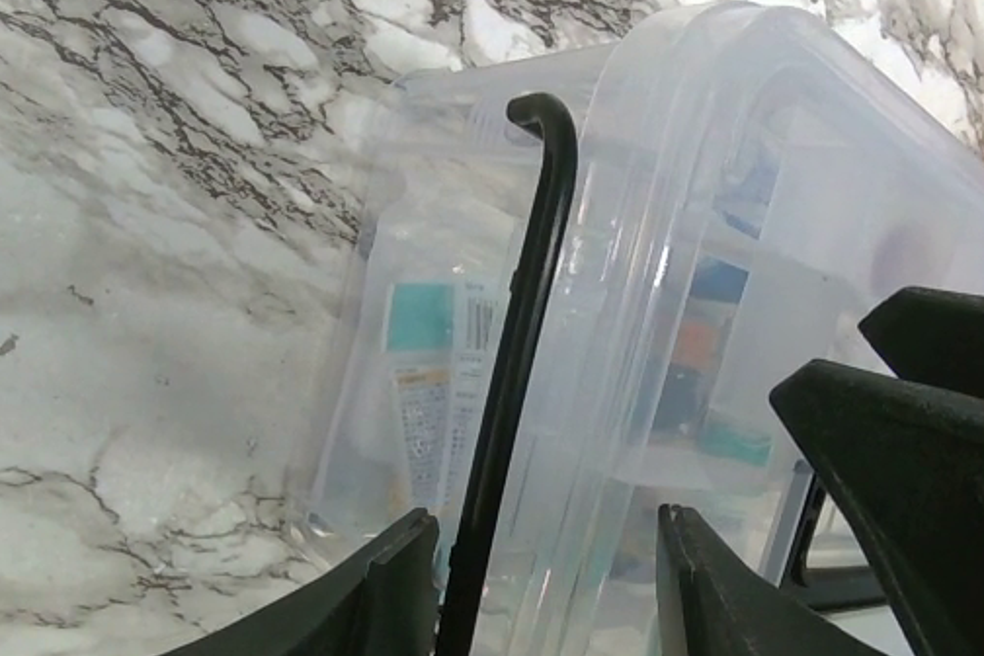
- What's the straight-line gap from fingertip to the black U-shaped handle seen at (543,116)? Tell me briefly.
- Something like 7.4 centimeters.
